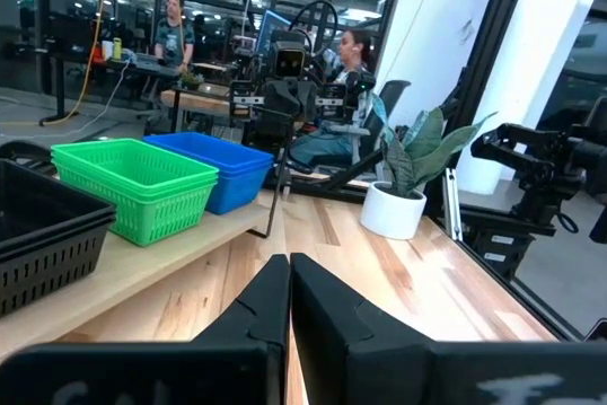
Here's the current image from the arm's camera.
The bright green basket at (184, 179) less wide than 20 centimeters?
yes
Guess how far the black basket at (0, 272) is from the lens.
22.9 centimeters
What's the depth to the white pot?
60.9 centimeters
